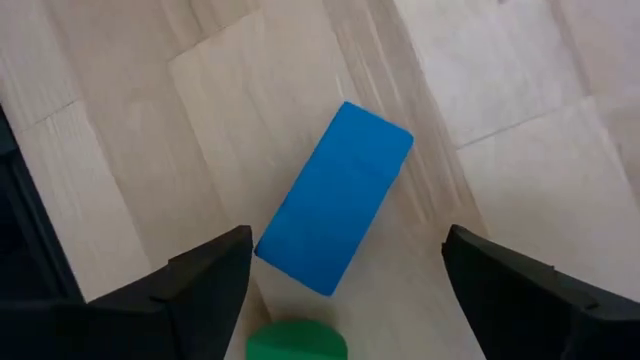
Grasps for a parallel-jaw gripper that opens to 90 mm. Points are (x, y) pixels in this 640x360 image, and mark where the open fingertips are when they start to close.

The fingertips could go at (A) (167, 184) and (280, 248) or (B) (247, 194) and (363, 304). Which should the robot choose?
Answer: B

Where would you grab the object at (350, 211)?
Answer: [[281, 156], [404, 226]]

